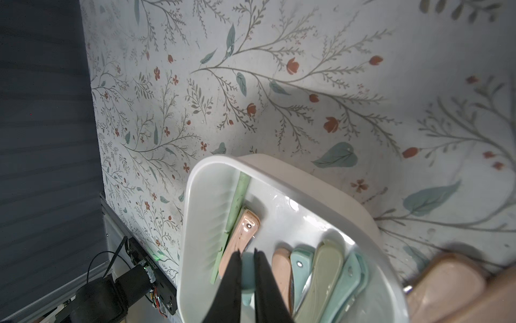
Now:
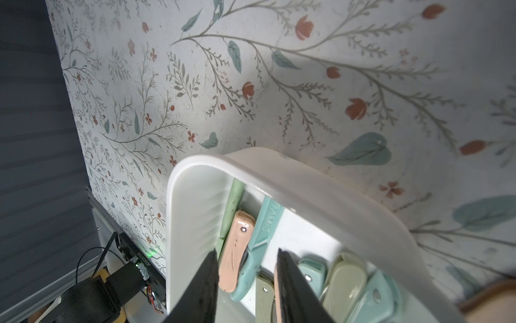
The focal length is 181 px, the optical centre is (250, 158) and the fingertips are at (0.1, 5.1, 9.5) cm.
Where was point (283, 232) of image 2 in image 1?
[280, 225]
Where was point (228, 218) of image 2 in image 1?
[233, 214]
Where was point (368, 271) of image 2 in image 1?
[345, 254]
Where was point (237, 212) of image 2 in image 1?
[241, 209]
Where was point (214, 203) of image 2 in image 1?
[221, 202]
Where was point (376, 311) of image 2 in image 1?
[350, 283]
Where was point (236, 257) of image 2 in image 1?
[239, 250]
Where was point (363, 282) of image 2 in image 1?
[341, 262]
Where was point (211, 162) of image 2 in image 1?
[225, 161]
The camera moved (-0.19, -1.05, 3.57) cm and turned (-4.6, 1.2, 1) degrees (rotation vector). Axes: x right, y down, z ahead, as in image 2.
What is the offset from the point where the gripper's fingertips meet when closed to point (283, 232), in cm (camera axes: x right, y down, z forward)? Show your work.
Same point in image 1: (280, 225)
Lens distortion: small
Corrected for the turn = (280, 225) rotated by (4.6, -1.2, -1) degrees = (276, 208)
Shift in y = 208 - 232 = -24 px
Pixels from centre = 208 - 158 = 50 px
Depth = (focal length × move down - pixels from centre × move ahead) / shift = (181 × (-1.05) - 50 × 3.57) / (-24) = (-190.05 - 178.5) / (-24) = -368.55 / (-24) = 15.4 cm
Right of the camera ≈ 2.8 cm
Down from the camera ≈ 5.8 cm
From the fingertips = (right, down, depth) - fingertips = (2.8, 5.8, 15.4) - (0.1, 5.1, 9.5) = (2.7, 0.7, 5.9) cm
If I closed now, would that point be between the fingertips? no
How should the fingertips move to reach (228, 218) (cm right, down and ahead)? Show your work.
Same point in image 1: (233, 214)
Lens distortion: small
Corrected for the turn = (233, 214) rotated by (4.6, -1.2, -1) degrees = (230, 199)
Shift in y = 199 - 218 = -19 px
Pixels from centre = 199 - 158 = 41 px
Depth = (focal length × move down - pixels from centre × move ahead) / shift = (181 × (-1.05) - 41 × 3.57) / (-19) = (-190.05 - 146.37) / (-19) = -336.42 / (-19) = 17.7 cm
Right of the camera ≈ -2.1 cm
Down from the camera ≈ 5.5 cm
From the fingertips = (right, down, depth) - fingertips = (-2.1, 5.5, 17.7) - (0.1, 5.1, 9.5) = (-2.2, 0.4, 8.2) cm
If I closed now, would that point be between the fingertips? no
